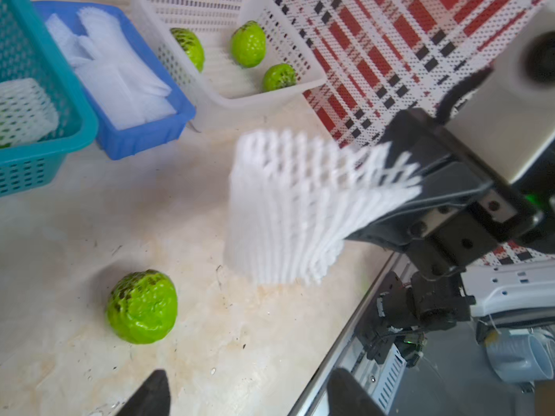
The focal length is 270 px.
Question: For a student exercise: find the displacement, in the gripper frame, from the fingertips to the blue tray seen at (144, 138).
Answer: 14.0 centimeters left, then 3.3 centimeters up, then 31.2 centimeters forward

